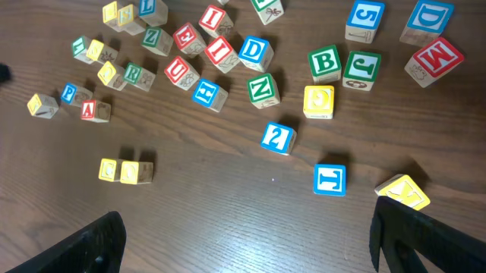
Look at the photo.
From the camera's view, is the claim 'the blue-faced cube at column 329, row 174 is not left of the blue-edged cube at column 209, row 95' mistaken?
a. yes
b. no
b
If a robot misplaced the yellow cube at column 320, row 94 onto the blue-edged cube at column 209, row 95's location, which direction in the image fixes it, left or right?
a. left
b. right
b
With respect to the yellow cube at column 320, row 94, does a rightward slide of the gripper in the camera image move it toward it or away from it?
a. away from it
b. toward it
b
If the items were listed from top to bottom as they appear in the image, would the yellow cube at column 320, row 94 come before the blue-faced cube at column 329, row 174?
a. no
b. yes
b
